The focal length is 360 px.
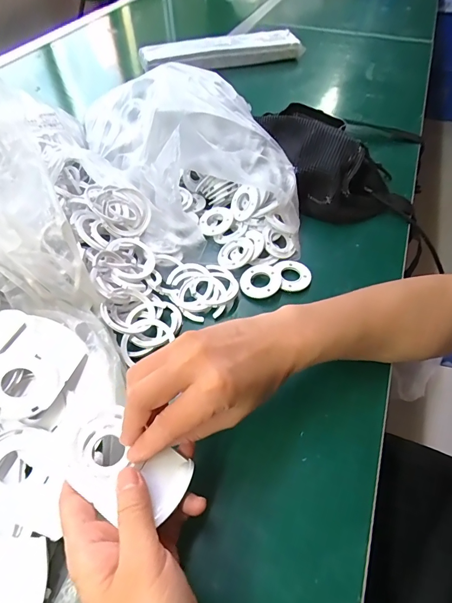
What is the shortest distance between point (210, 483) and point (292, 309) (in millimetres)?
147

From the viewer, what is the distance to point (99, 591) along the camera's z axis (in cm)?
18.4

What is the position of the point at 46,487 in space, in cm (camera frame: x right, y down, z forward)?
(-12.7, 13.2, 25.9)

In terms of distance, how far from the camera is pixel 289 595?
237mm

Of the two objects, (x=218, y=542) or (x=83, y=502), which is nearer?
(x=83, y=502)

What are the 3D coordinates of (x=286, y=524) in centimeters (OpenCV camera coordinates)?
(4.4, 16.1, 26.4)

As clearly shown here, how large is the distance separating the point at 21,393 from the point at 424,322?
1.098 feet

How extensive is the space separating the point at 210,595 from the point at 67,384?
18.1cm

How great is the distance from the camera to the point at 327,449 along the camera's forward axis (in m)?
0.298

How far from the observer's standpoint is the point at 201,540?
25.5cm

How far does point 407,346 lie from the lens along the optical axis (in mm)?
311

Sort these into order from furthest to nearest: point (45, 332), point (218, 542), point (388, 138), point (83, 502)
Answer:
point (388, 138) > point (45, 332) > point (218, 542) > point (83, 502)

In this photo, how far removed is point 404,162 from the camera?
0.649 metres

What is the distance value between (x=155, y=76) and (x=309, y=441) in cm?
49.2

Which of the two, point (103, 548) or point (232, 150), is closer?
point (103, 548)

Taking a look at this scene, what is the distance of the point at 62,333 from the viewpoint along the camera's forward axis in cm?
30.6

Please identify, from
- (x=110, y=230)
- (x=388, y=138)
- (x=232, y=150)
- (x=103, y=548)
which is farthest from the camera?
(x=388, y=138)

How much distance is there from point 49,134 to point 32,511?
1.228ft

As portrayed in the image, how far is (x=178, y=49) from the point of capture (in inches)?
40.83

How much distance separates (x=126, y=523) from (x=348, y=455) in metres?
0.181

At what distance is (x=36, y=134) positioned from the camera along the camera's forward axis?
1.328ft

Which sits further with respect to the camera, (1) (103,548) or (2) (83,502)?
(2) (83,502)

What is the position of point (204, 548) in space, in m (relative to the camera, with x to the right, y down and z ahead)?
(-0.015, 0.171, 0.253)
